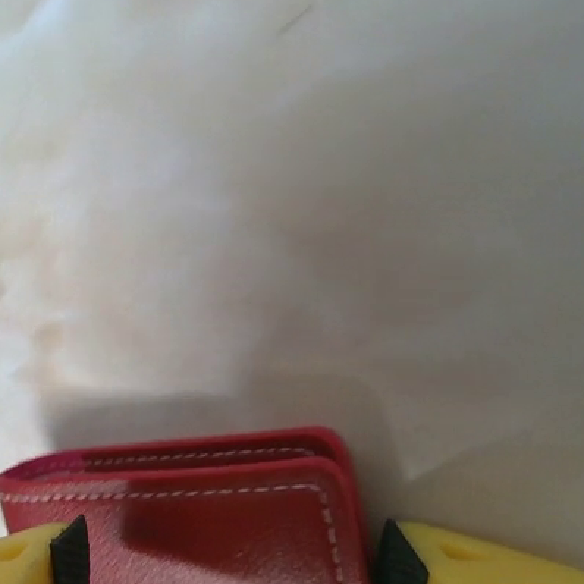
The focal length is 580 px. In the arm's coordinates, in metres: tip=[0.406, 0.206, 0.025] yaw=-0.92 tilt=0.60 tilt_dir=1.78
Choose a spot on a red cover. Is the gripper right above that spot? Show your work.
Red cover: at (226, 539)
Where the gripper would land: (244, 540)
Gap right in the image ≈ -0.004 m
Gap up in the image ≈ -0.001 m
Image right, in the arm's axes = (cos(yaw), sin(yaw)) = (cos(-0.92), sin(-0.92)) = (0.606, -0.796)
Image up, in the arm's axes = (-sin(yaw), cos(yaw)) = (0.796, 0.606)
Move = gap right × image right + gap up × image up = -0.004 × (0.606, -0.796) + (-0.001) × (0.796, 0.606) = (-0.003, 0.003) m
Goal = tip + move = (0.406, 0.206) + (-0.003, 0.003) = (0.403, 0.209) m
Length of the move = √((-0.003)² + 0.003²) = 0.004 m
Lined up (within 0.02 m)? 0.004 < 0.02, so yes
